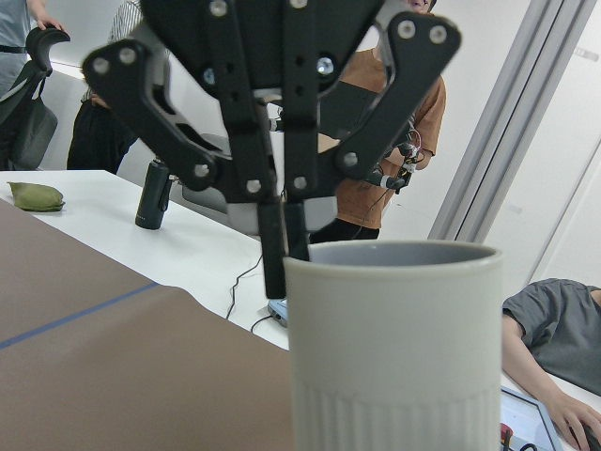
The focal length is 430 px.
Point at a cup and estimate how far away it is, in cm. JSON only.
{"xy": [395, 319], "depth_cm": 9.8}
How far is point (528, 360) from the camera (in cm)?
107.3
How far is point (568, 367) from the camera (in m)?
1.188
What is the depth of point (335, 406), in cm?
10.3
